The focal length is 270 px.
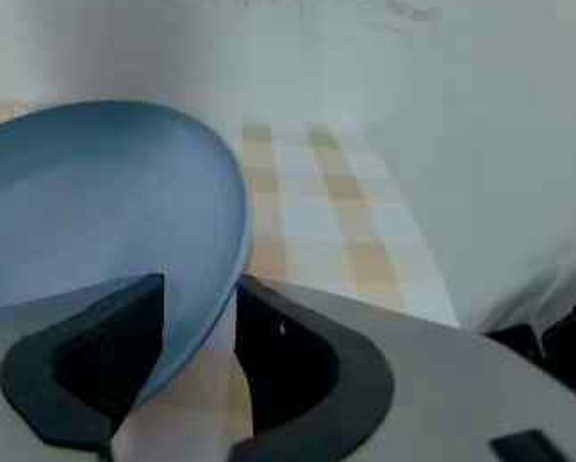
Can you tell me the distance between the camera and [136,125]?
0.526 ft

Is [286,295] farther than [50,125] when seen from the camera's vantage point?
No

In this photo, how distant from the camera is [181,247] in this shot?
5.51 inches

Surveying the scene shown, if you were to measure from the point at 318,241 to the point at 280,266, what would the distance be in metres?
0.034

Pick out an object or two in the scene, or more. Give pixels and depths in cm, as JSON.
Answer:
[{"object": "blue plate", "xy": [41, 209], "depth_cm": 13.2}]

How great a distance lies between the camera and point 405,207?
0.230m

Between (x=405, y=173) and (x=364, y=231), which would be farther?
(x=405, y=173)

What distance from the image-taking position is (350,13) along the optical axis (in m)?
0.215

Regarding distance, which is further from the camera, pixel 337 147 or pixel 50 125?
pixel 337 147

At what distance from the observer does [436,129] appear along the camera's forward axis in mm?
322

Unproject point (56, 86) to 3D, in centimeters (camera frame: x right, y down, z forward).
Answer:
(-28.3, -16.8, 21.7)

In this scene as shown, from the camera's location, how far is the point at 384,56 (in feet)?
0.820

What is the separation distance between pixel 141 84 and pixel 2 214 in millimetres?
204

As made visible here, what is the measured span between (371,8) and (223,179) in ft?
0.757

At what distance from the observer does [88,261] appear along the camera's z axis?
5.22 inches

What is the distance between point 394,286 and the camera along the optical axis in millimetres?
177

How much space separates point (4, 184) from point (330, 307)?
22.3cm

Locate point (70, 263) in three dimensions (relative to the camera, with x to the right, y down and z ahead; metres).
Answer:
(-0.124, 0.028, 0.129)
